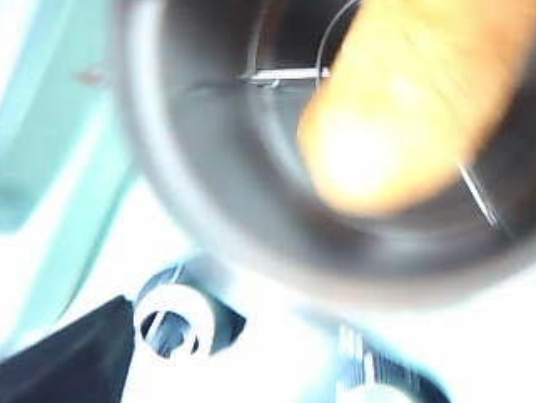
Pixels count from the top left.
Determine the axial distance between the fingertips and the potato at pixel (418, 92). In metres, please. About 0.090 metres along the axis.
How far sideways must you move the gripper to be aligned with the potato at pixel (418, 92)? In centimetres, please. Something like 1.0 centimetres to the right.
